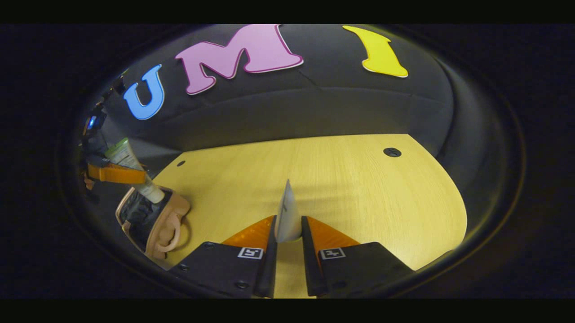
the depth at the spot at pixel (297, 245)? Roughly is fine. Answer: 18cm
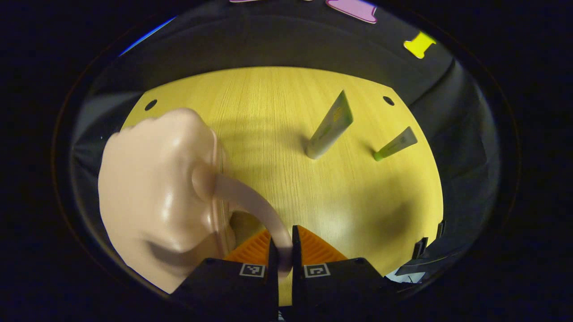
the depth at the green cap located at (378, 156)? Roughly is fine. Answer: 29cm
